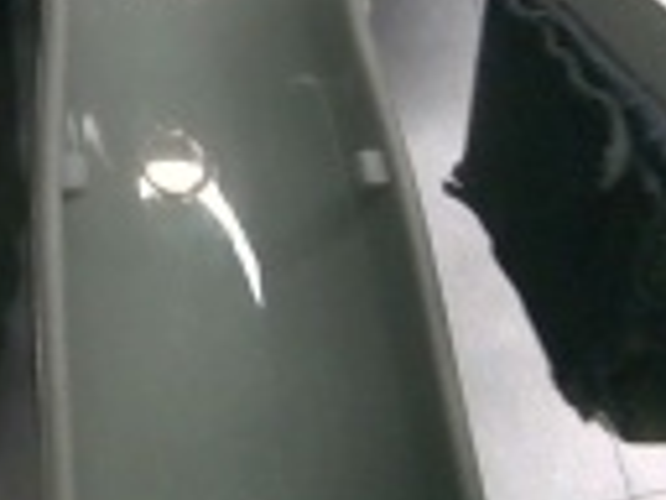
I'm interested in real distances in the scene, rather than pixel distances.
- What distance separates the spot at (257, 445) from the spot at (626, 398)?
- Around 24 mm
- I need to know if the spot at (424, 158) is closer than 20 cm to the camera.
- Yes
